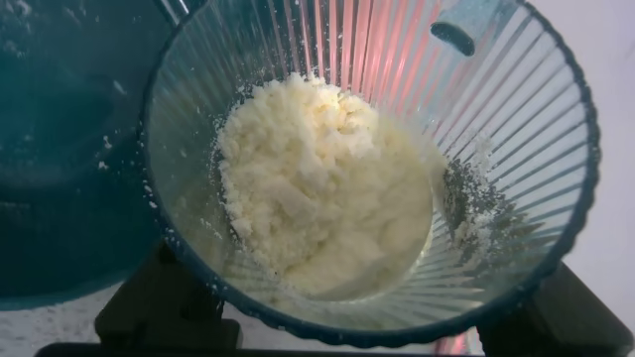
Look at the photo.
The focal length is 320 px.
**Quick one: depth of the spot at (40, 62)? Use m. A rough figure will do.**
About 0.17 m from the camera.

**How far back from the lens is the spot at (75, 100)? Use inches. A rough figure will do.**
I'd say 7 in.

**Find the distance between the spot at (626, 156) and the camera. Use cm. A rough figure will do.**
Around 33 cm.

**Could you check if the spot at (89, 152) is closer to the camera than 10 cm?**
No.

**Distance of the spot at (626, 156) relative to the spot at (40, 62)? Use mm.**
Just about 500 mm.

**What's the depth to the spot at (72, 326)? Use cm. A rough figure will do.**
Roughly 20 cm.

